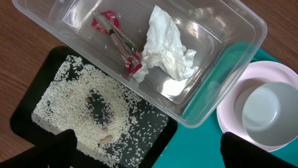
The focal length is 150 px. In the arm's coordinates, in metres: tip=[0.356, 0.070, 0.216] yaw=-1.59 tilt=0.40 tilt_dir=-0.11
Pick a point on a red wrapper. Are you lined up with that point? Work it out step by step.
Red wrapper: pixel (132, 64)
Going straight down, the gripper lands at: (144, 94)
Error right in the image ≈ -0.024 m
Error up in the image ≈ 0.060 m
Image right, in the arm's axes = (cos(yaw), sin(yaw)) = (cos(-1.59), sin(-1.59)) = (-0.019, -1.000)
Image up, in the arm's axes = (-sin(yaw), cos(yaw)) = (1.000, -0.019)
Move = error right × image right + error up × image up = -0.024 × (-0.019, -1.000) + 0.060 × (1.000, -0.019) = (0.060, 0.023) m
Target = tip + move = (0.356, 0.070) + (0.060, 0.023) = (0.416, 0.093) m
Length of the move = √(0.060² + 0.023²) = 0.064 m
Lined up (within 0.02 m)? 0.064 ≥ 0.02, so no
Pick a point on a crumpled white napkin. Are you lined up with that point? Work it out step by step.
Crumpled white napkin: pixel (168, 51)
Going straight down, the gripper lands at: (144, 94)
Error right in the image ≈ 0.039 m
Error up in the image ≈ 0.082 m
Image right, in the arm's axes = (cos(yaw), sin(yaw)) = (cos(-1.59), sin(-1.59)) = (-0.019, -1.000)
Image up, in the arm's axes = (-sin(yaw), cos(yaw)) = (1.000, -0.019)
Move = error right × image right + error up × image up = 0.039 × (-0.019, -1.000) + 0.082 × (1.000, -0.019) = (0.081, -0.041) m
Target = tip + move = (0.356, 0.070) + (0.081, -0.041) = (0.437, 0.029) m
Length of the move = √(0.081² + (-0.041)²) = 0.091 m
Lined up (within 0.02 m)? 0.091 ≥ 0.02, so no
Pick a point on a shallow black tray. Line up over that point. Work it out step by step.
Shallow black tray: pixel (28, 102)
Going straight down, the gripper lands at: (144, 94)
Error right in the image ≈ -0.236 m
Error up in the image ≈ -0.018 m
Image right, in the arm's axes = (cos(yaw), sin(yaw)) = (cos(-1.59), sin(-1.59)) = (-0.019, -1.000)
Image up, in the arm's axes = (-sin(yaw), cos(yaw)) = (1.000, -0.019)
Move = error right × image right + error up × image up = -0.236 × (-0.019, -1.000) + (-0.018) × (1.000, -0.019) = (-0.014, 0.236) m
Target = tip + move = (0.356, 0.070) + (-0.014, 0.236) = (0.342, 0.306) m
Length of the move = √((-0.014)² + 0.236²) = 0.236 m
Lined up to begin with (within 0.02 m)? 0.236 ≥ 0.02, so no
